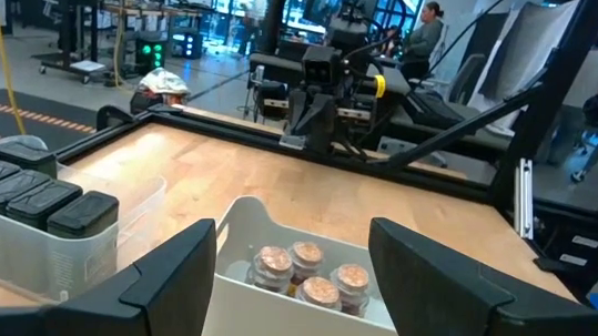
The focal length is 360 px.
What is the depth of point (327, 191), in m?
0.622
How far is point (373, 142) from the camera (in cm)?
98.9
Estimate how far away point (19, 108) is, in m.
3.028
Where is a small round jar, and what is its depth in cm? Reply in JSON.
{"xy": [317, 293], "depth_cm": 28.9}
